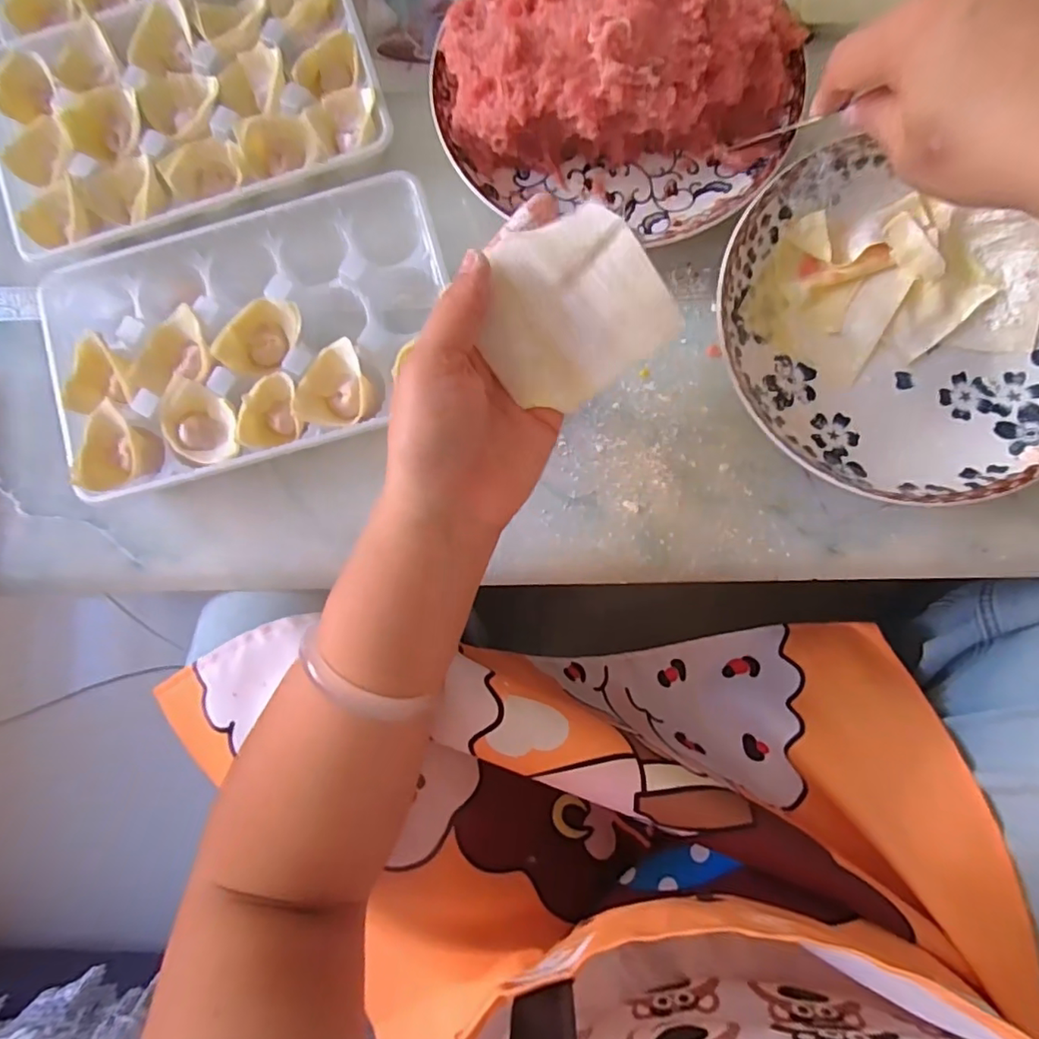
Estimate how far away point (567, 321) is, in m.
0.24
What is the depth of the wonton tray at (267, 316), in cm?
31.8
